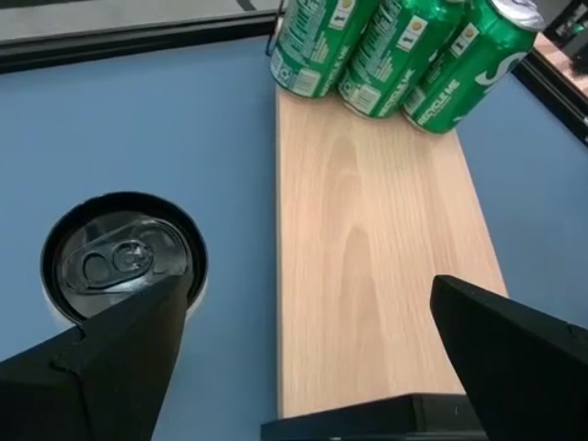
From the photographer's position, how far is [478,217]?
368 mm

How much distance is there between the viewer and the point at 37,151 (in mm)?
292

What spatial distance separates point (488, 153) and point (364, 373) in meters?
0.37

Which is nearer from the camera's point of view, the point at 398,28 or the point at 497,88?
the point at 398,28

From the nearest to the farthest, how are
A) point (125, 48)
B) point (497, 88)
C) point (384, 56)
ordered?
point (384, 56) < point (125, 48) < point (497, 88)

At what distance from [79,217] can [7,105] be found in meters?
0.24

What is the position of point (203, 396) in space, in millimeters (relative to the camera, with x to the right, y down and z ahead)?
(-58, 113, 249)

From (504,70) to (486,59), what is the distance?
20mm

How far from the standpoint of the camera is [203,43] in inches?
16.88

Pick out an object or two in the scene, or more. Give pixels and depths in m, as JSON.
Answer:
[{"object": "black-rimmed can", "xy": [123, 260], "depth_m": 0.132}, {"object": "shelf", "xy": [380, 245], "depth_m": 0.312}]

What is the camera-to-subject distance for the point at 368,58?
33.4 cm

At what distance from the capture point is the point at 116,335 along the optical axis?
0.07 metres

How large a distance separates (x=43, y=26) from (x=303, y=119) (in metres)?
0.25

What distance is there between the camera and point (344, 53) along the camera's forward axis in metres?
0.33

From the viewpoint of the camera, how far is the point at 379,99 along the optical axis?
35.9 centimetres

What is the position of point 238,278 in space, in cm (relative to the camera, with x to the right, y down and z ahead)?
(-4.3, 4.5, 30.2)

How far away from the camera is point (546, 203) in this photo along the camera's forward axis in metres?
0.49
